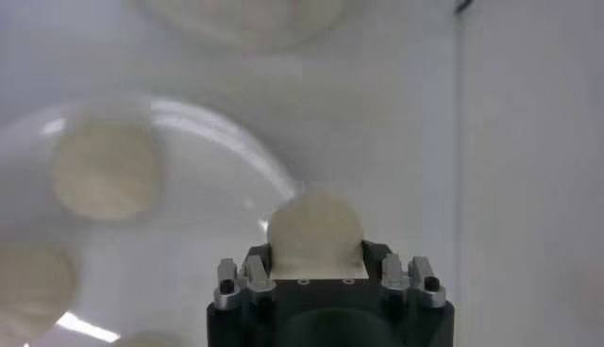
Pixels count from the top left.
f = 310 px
What's the length of the vector from the plate seen at <217, 169> to the point at <535, 137>? -> roughly 13.3 inches
Tell which is farther away: the point at <96, 123> or the point at <274, 126>. -> the point at <274, 126>
How far is the plate seen at <217, 169> from me, looking through this camera? -> roughly 11.9 inches
Give the depth of the point at <88, 41> relative to the camera. -> roughly 11.2 inches
Is the point at <589, 303> at a shallower depth than the point at <535, 137>? Yes or no? -> yes
Depth estimate for the point at <30, 206>, please. -> roughly 10.0 inches
Where along the depth axis is the point at <155, 333>, counting from the camera? -> roughly 11.0 inches
